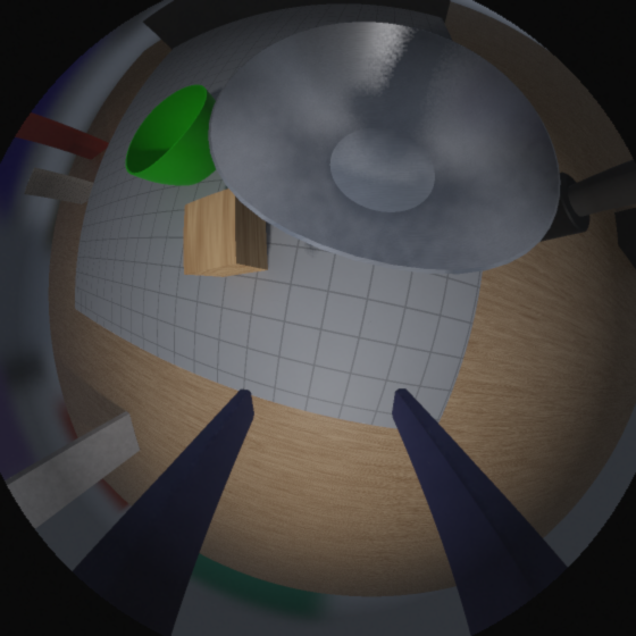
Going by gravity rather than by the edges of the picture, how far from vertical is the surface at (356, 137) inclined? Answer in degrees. approx. 88 degrees
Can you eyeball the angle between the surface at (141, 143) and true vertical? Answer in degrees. approx. 3 degrees
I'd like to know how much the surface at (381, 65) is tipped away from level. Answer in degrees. approx. 59 degrees
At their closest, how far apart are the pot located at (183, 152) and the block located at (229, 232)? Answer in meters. approx. 0.06 m
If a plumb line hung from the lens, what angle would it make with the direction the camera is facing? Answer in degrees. approx. 12 degrees
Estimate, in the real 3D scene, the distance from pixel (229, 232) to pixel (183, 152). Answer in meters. approx. 0.12 m
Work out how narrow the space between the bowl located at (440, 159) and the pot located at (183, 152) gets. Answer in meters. approx. 0.06 m
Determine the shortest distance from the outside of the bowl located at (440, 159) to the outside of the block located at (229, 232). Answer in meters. approx. 0.03 m
